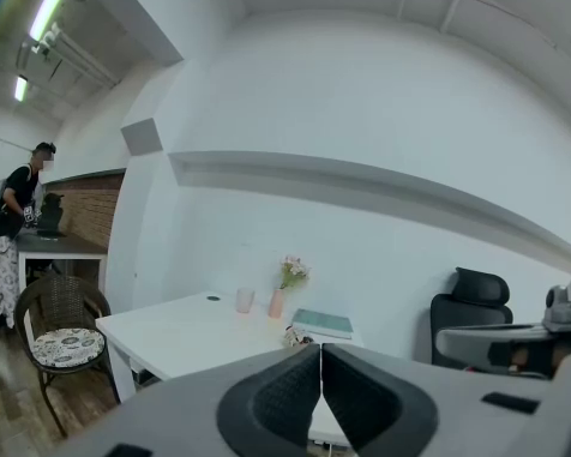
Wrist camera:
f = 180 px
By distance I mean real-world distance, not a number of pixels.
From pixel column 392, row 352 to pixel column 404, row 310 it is 23cm.
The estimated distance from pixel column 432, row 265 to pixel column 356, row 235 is 41cm.
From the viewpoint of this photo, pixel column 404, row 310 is 69cm away.
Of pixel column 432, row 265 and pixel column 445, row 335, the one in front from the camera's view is pixel column 445, row 335.
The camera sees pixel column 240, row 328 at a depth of 59cm.
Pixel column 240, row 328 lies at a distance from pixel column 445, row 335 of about 63cm.
